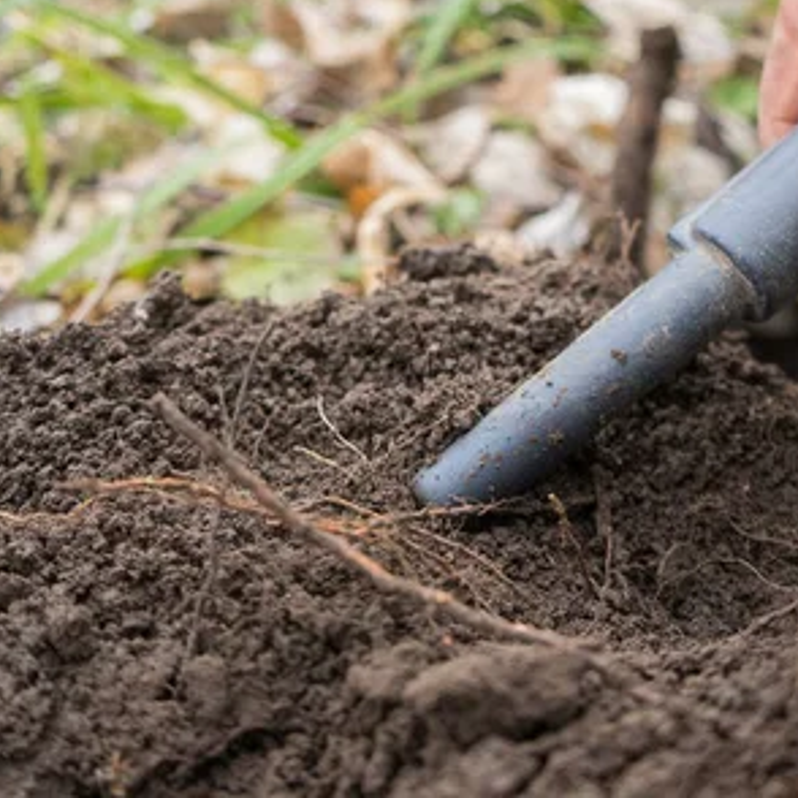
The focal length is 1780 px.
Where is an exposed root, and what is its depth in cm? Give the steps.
Location: (346, 546)
Opposite edges: (156, 405), (574, 650)
Size in the image = sqrt((574 - 156)^2 + (650 - 405)^2) = 485 px
True size: about 11.5 cm
Depth = focal length * true size / size in the image = 1780 * 11.5 / 485 = 42.2 cm
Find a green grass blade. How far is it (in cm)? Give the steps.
Location: (359, 123)
Opposite edges: (175, 253), (587, 42)
Size in the image = sqrt((587 - 175)^2 + (253 - 42)^2) = 463 px
True size: about 17.3 cm
Depth = focal length * true size / size in the image = 1780 * 17.3 / 463 = 66.5 cm
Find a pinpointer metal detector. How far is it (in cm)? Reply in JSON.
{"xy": [785, 229], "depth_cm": 49.1}
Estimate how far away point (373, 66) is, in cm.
81.5
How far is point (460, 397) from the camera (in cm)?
49.9
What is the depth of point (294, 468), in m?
0.49
